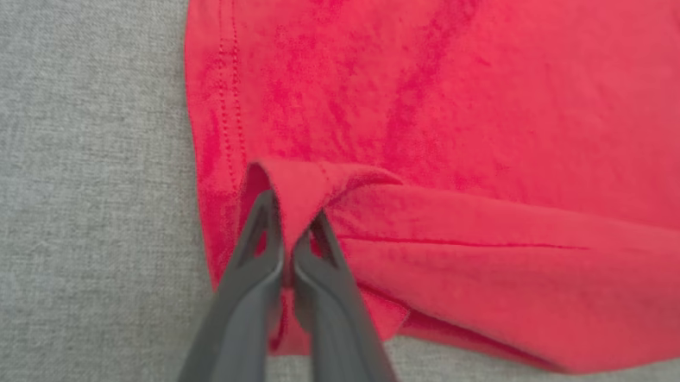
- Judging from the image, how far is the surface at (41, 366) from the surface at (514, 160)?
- The distance is about 18.2 centimetres.
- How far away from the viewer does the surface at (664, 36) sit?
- Roughly 25.1 centimetres.
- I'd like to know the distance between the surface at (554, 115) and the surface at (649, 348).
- The distance is about 10.0 centimetres.
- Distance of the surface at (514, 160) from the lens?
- It's roughly 18.5 centimetres from the lens.
